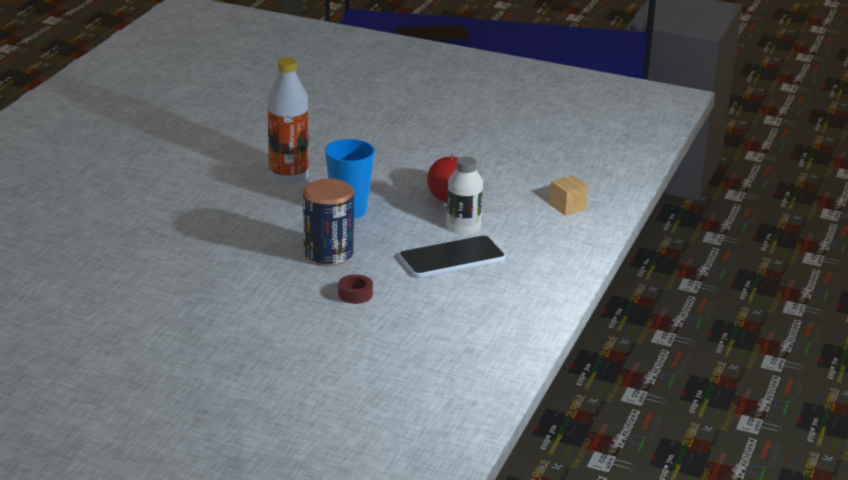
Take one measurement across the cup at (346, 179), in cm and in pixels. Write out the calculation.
Actual size: about 6.4 cm
Edge pixels: (328, 179), (370, 179)
Size in pixels = 370 - 328 = 42 px
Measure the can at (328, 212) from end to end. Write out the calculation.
Actual size: about 12.6 cm
Edge pixels: (328, 179), (328, 265)
Size in pixels = 265 - 179 = 86 px
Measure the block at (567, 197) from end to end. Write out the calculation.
Actual size: about 6.2 cm
Edge pixels: (566, 215), (570, 176)
Size in pixels = sqrt((570 - 566)^2 + (215 - 176)^2) = 39 px
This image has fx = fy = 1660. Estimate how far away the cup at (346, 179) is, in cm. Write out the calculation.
Distance from the camera = focal length * actual size / size in pixels = 1660 * 6.4 / 42 = 253.0 cm
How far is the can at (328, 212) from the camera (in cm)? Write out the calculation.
Distance from the camera = focal length * actual size / size in pixels = 1660 * 12.6 / 86 = 243.2 cm
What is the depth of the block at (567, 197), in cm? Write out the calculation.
Distance from the camera = focal length * actual size / size in pixels = 1660 * 6.2 / 39 = 263.9 cm
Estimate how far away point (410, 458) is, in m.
2.041
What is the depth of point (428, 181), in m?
2.599
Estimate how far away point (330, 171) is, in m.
2.527
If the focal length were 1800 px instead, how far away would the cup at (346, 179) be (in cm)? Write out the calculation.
Distance from the camera = focal length * actual size / size in pixels = 1800 * 6.4 / 42 = 274.3 cm
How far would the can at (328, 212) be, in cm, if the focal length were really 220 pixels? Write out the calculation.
Distance from the camera = focal length * actual size / size in pixels = 220 * 12.6 / 86 = 32.2 cm
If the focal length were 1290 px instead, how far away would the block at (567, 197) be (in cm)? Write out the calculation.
Distance from the camera = focal length * actual size / size in pixels = 1290 * 6.2 / 39 = 205.1 cm
